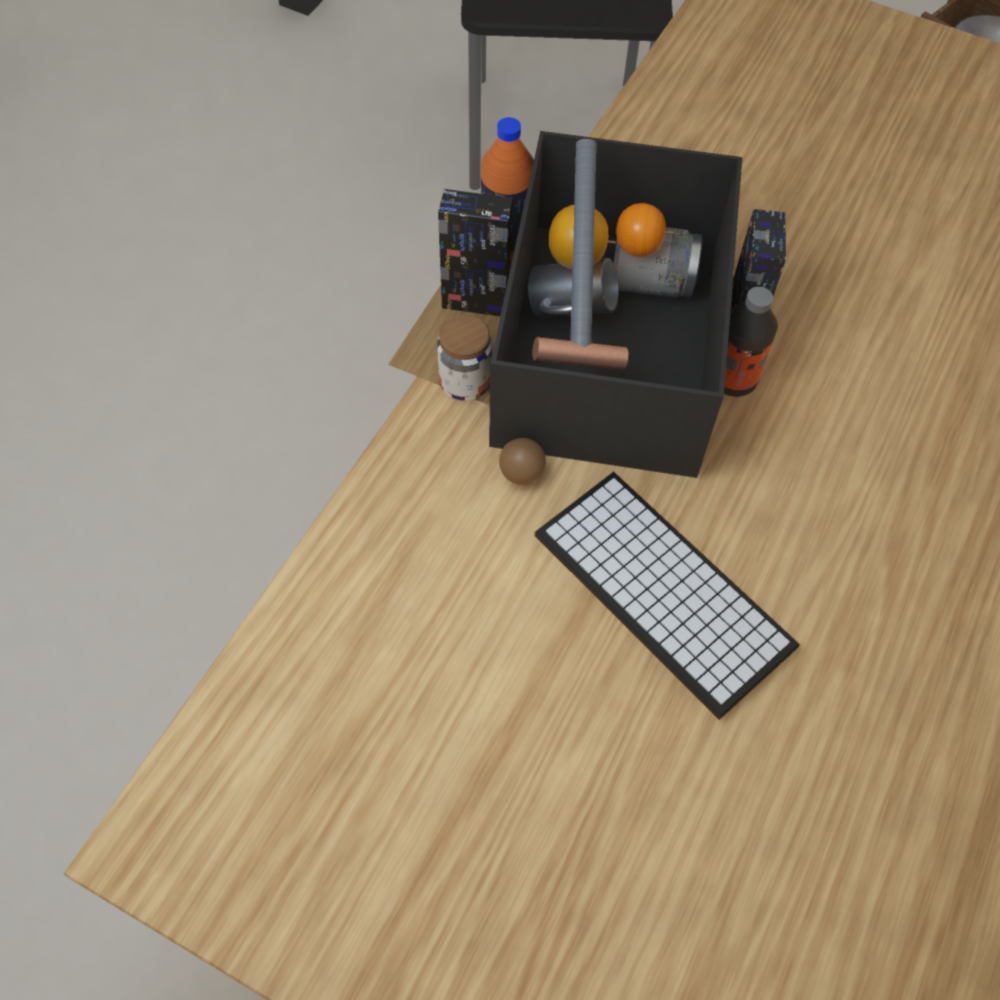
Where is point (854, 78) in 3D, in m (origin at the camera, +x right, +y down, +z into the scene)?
(0.556, -0.661, 1.758)

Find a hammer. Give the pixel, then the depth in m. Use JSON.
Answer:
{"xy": [582, 279], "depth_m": 1.325}

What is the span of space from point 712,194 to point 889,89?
48.6 cm

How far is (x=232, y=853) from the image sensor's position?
1.140 metres

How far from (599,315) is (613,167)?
0.192 m

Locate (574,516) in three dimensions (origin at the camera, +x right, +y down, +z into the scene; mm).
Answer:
(88, 20, 1328)

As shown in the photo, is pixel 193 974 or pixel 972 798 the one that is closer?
pixel 972 798

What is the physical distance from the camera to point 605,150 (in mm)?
1444

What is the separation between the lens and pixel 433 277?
254.8 cm

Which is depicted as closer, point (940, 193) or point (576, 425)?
point (576, 425)

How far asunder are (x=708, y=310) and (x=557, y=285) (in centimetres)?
22.3

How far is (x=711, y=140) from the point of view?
168.1 cm

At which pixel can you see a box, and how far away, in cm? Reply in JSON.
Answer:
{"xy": [474, 251], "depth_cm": 140.1}

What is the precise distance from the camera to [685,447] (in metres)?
1.326

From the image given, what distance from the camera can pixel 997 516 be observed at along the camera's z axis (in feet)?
4.458

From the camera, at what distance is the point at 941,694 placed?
124.1 cm

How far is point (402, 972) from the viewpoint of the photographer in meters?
1.086

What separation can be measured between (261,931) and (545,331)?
2.654ft

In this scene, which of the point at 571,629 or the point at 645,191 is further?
the point at 645,191
